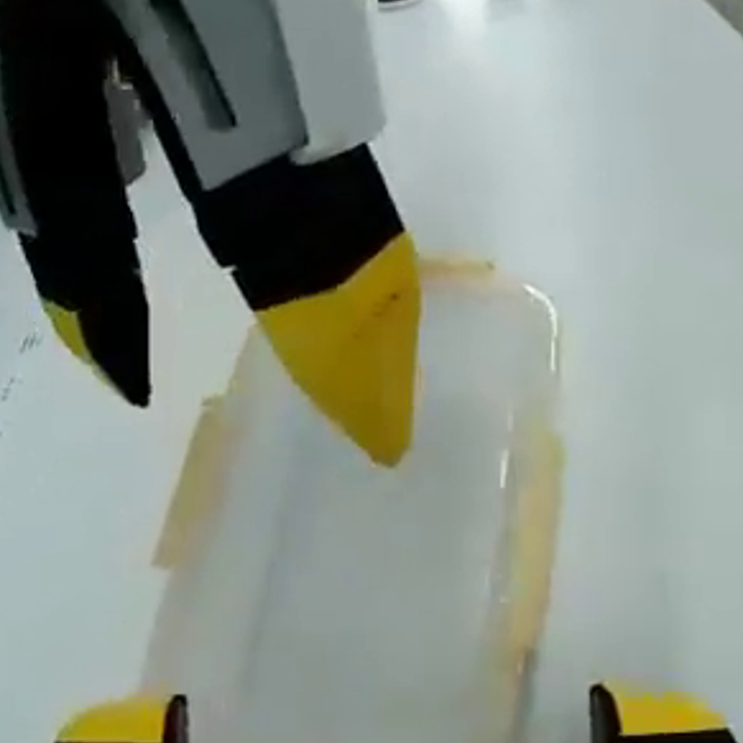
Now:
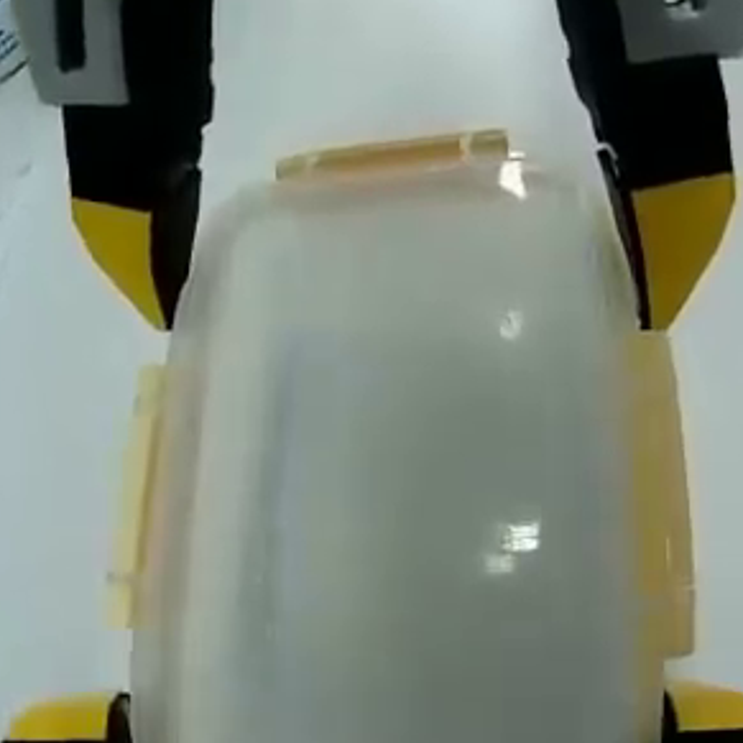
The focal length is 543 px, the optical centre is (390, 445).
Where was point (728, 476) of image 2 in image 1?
out of view
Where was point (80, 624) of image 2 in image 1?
out of view
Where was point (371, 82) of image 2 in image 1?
hidden
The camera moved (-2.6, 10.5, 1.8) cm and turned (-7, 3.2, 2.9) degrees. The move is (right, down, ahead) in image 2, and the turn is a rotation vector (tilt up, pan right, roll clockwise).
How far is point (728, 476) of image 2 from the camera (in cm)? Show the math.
In image 1: out of view, so can't triangulate
Estimated depth ≈ 15.3 cm
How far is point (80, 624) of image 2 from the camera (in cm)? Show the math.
In image 1: out of view, so can't triangulate
Estimated depth ≈ 18.8 cm
